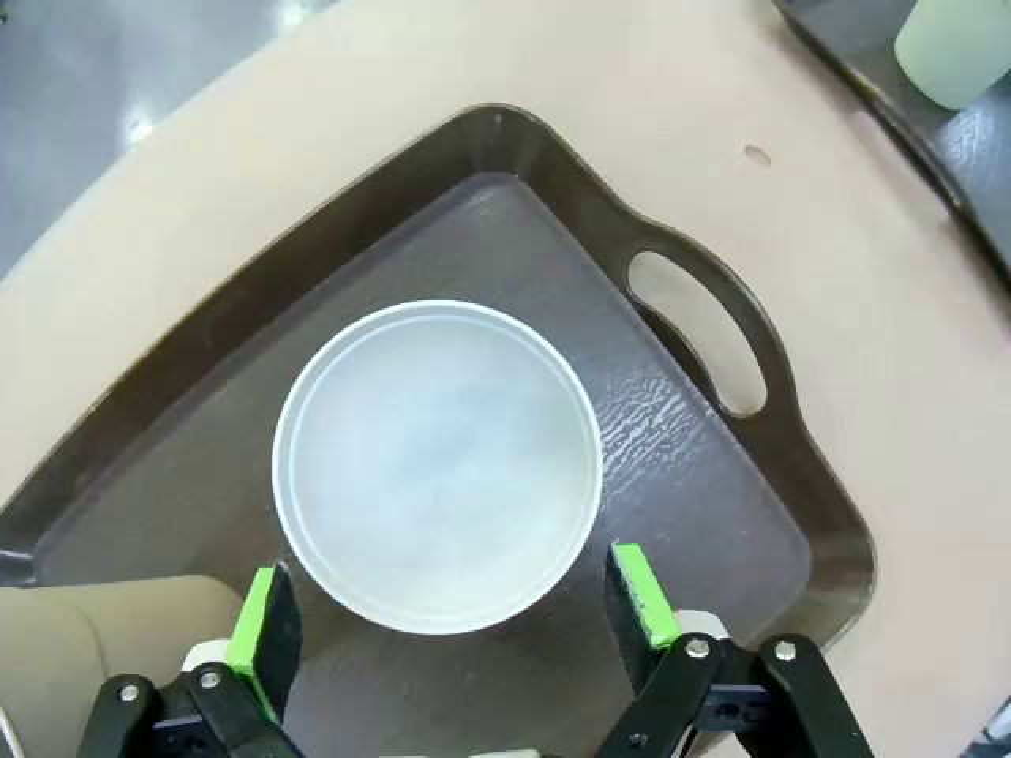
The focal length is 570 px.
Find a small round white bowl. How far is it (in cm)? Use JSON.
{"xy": [436, 465], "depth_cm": 23.4}
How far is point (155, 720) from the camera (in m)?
0.079
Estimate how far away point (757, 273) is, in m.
0.253
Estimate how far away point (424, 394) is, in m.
0.234
